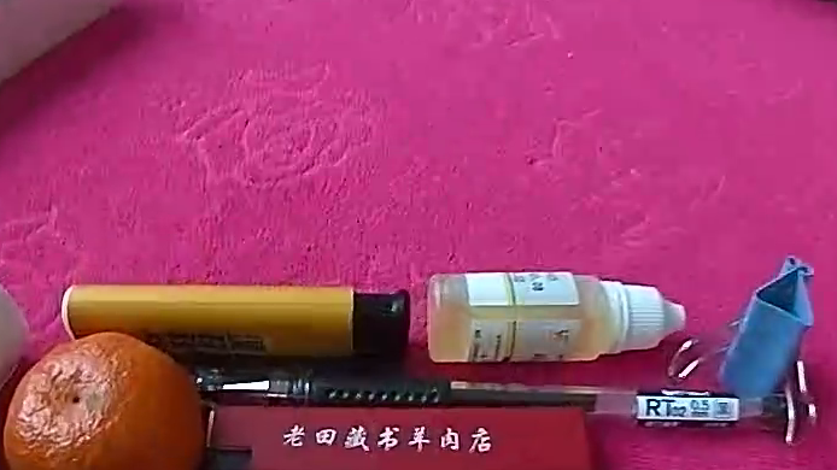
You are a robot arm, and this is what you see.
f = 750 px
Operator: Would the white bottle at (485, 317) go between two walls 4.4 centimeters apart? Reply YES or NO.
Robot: YES.
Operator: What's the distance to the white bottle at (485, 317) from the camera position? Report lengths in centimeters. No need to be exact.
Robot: 16 centimeters.
